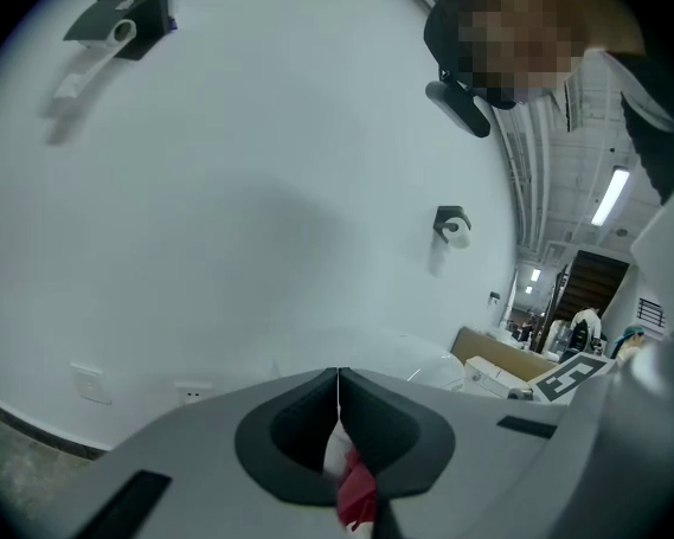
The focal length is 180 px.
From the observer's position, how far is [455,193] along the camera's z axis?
73.3 cm

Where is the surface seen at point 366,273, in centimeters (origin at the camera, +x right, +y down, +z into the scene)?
(8.3, 1.0, 49.5)

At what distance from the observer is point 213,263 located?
286mm

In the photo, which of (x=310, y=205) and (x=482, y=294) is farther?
(x=482, y=294)

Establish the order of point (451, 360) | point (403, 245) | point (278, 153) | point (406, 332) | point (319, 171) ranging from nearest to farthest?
point (451, 360) < point (278, 153) < point (319, 171) < point (403, 245) < point (406, 332)

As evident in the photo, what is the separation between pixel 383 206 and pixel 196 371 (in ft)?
2.00

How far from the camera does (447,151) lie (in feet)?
2.12

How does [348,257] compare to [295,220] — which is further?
[348,257]

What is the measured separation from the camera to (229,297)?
1.016 ft

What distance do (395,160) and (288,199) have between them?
358 millimetres

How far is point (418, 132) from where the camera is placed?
52.4cm

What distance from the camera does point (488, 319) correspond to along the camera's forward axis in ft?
6.49

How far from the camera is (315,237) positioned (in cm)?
39.1

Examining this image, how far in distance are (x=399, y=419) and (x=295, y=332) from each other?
1.241ft

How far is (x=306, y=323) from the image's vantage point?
415mm

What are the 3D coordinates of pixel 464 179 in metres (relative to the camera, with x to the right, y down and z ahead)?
(0.672, -0.484, 0.783)

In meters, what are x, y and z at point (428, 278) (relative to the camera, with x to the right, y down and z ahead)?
(0.380, 0.037, 0.700)

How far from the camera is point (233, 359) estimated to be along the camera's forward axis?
0.33m

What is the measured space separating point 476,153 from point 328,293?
127.9cm

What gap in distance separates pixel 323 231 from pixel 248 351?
315 mm

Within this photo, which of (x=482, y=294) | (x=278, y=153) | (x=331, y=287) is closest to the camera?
(x=278, y=153)

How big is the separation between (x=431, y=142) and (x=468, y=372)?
109.9 cm

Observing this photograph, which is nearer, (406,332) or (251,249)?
(251,249)
